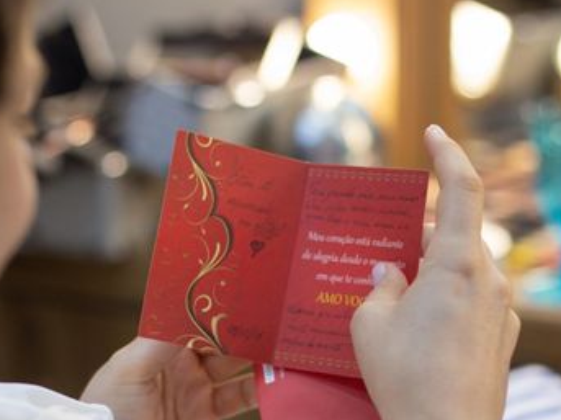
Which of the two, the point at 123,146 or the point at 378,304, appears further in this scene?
the point at 123,146

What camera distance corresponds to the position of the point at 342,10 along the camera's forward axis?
2.10 meters

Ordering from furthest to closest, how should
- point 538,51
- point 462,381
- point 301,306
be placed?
point 538,51
point 301,306
point 462,381

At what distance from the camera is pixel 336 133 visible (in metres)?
1.80

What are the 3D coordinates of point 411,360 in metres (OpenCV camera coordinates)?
(0.08, 0.09, 0.69)

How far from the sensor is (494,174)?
7.02ft

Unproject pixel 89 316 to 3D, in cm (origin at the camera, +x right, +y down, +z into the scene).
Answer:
(-29, 16, 179)

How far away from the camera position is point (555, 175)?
1.54 m

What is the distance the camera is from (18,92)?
1.74ft

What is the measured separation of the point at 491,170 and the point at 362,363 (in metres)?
1.50

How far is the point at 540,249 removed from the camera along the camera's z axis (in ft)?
5.60

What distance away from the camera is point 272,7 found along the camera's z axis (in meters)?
3.43

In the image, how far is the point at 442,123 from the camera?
2.08 m

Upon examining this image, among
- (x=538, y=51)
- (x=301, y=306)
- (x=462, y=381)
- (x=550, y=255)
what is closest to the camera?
(x=462, y=381)

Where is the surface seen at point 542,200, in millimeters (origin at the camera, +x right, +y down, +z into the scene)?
(354, -14, 1575)

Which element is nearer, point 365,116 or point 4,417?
point 4,417

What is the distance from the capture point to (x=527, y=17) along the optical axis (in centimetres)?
277

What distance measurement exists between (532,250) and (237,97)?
497mm

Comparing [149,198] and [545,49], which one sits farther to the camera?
[545,49]

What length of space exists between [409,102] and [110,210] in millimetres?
629

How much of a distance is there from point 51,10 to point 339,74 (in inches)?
33.2

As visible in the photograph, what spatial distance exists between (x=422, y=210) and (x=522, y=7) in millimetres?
2950

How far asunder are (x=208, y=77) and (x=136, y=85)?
0.49 feet
